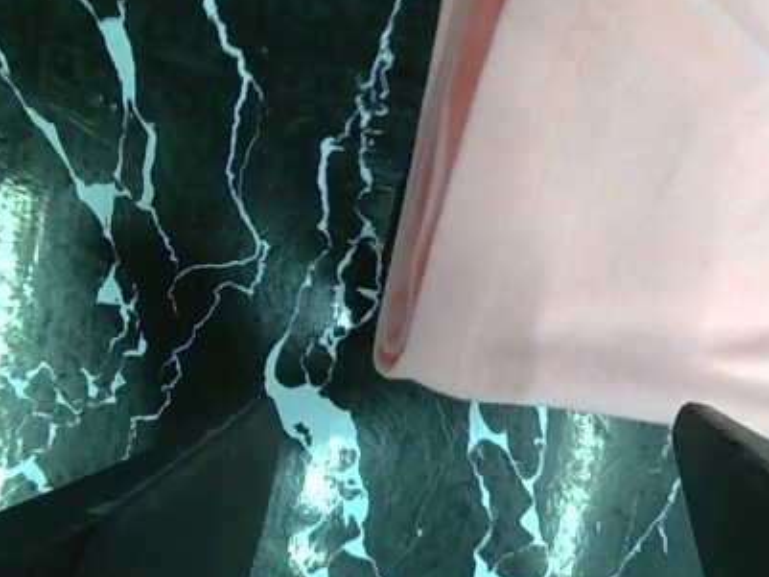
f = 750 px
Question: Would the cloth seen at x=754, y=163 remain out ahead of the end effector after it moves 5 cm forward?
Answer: Yes

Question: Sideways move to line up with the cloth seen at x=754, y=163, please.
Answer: For the cloth seen at x=754, y=163: 7.9 cm right.

